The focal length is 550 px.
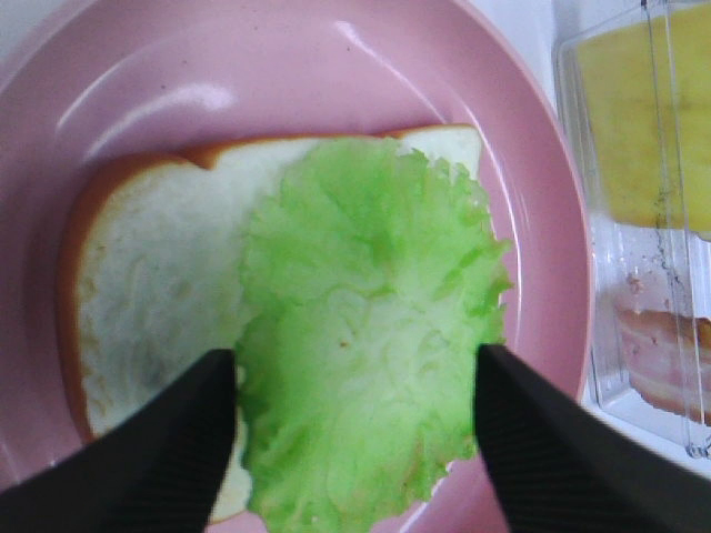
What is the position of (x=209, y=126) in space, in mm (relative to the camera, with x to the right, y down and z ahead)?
(-40, -32, 154)

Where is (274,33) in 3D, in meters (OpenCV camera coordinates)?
(-0.023, -0.060, 0.159)

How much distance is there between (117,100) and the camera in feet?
0.45

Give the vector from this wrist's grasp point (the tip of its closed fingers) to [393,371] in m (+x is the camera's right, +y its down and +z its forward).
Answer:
(0.012, 0.008, 0.046)

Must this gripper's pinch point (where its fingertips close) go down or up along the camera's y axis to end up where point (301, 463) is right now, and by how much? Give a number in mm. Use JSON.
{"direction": "down", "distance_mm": 27}

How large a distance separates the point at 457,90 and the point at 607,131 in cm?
8.2

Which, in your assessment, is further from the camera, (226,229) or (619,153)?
(619,153)

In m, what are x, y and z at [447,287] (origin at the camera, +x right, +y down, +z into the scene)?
(0.031, 0.015, 0.178)

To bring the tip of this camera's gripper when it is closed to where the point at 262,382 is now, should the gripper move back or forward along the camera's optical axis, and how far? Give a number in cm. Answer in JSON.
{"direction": "forward", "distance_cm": 1.8}

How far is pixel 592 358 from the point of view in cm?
26.4

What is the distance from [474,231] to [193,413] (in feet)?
0.39

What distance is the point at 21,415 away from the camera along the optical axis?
125 mm

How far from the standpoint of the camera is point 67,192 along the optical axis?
5.19 inches

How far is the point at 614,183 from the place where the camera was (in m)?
0.24

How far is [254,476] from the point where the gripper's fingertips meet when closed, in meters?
0.04

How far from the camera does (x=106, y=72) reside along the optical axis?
132 mm

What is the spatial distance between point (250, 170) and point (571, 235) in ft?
0.43

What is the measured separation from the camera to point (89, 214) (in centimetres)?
12.5

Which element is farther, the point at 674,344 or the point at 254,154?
the point at 674,344

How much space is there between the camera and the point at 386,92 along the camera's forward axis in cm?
18.6

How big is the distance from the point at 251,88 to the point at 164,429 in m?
0.10

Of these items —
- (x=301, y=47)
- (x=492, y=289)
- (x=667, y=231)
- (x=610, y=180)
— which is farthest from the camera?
(x=610, y=180)

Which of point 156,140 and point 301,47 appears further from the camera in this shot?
point 301,47

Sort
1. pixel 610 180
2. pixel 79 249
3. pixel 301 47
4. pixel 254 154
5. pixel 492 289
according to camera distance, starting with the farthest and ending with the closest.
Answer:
pixel 610 180 > pixel 492 289 > pixel 301 47 > pixel 254 154 > pixel 79 249

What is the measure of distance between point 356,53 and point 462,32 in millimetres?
35

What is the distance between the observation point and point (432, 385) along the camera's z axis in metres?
0.18

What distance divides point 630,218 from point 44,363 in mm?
219
